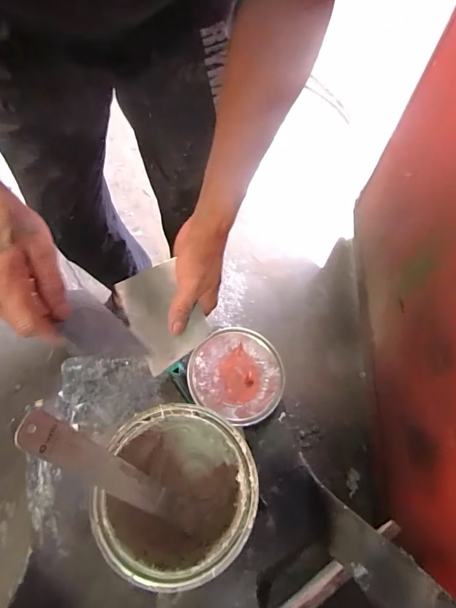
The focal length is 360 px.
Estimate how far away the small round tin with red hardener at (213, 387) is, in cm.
58.3
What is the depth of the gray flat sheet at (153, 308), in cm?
42.5
